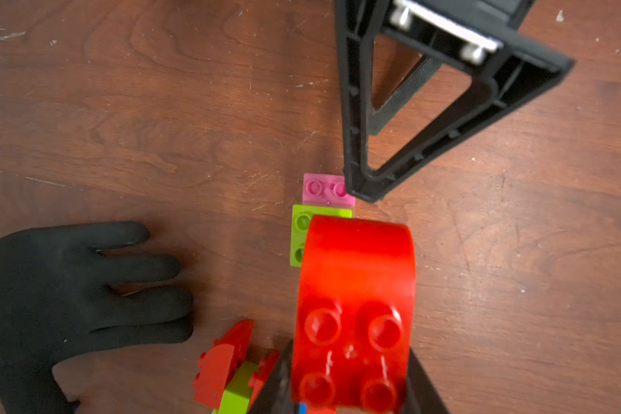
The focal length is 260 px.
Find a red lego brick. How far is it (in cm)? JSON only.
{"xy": [353, 311], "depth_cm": 7.0}
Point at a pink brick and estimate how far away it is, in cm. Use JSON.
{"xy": [328, 189], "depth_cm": 16.0}
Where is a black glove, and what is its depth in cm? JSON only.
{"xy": [62, 300], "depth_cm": 19.2}
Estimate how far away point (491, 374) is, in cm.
19.9
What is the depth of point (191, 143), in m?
0.206
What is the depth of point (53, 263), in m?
0.193
